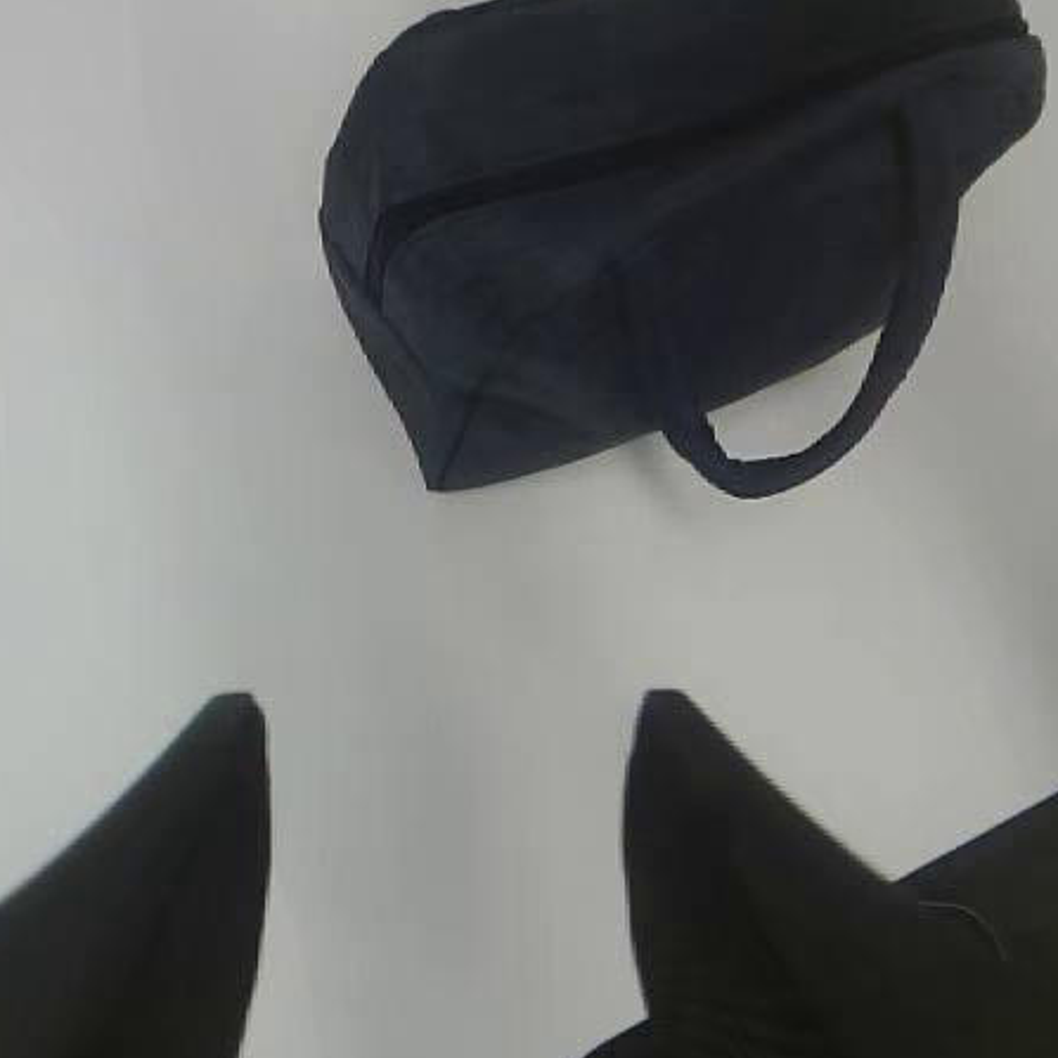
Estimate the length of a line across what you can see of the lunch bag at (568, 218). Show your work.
Actual size: about 21.6 cm
Edge pixels: (320, 218), (957, 218)
Size in pixels = 957 - 320 = 637 px
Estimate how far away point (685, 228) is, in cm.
34.0
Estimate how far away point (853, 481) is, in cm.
51.1
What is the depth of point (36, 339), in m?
0.503
